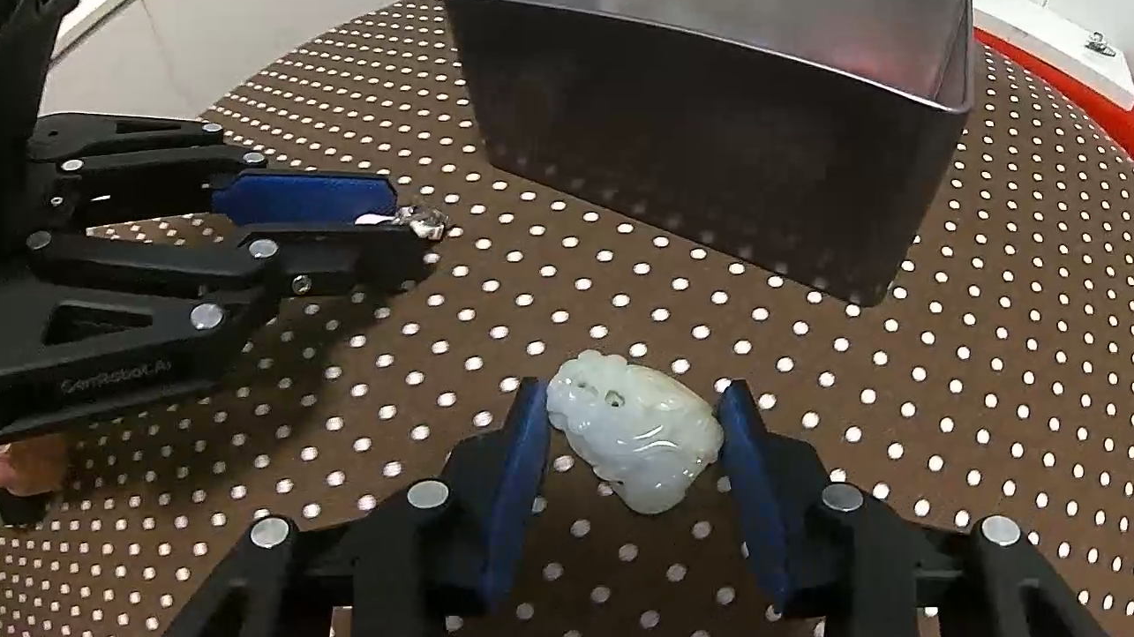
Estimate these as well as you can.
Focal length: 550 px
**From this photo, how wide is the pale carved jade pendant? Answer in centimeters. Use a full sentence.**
Side to side, the width of the pale carved jade pendant is about 2.8 cm.

